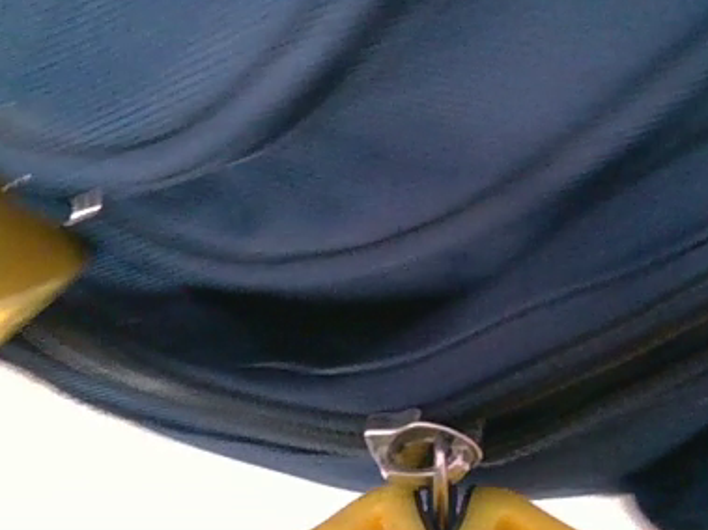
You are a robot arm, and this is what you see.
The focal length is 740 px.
Q1. How far is the spot at (636,254) from where the picture was taken, in centimetres? Tell me briefly.
A1. Maybe 9.0 centimeters.

Q2. What depth does the camera see the spot at (550,308) at, in centimetres? Tell me briefly.
A2. It's roughly 9.4 centimeters from the lens.

Q3. For this image, determine the depth of the spot at (686,292). Measure in centimetres. Tell me briefly.
A3. I'd say 9.0 centimeters.

Q4. Which is the far one, the spot at (32,493) or the spot at (499,400)? Tell me briefly.
A4. The spot at (32,493) is more distant.

Q5. how about the spot at (142,446), is it farther than 10 centimeters from the camera
A5. Yes.

Q6. Where along the depth axis is the spot at (0,516), counting from the camera, in centimetres? Tell me briefly.
A6. Looks like 18.0 centimeters.

Q7. What's the as-the-crow-flies distance from the spot at (636,254) to the spot at (32,493), in centimetres? Tell me briefly.
A7. I get 14.9 centimeters.

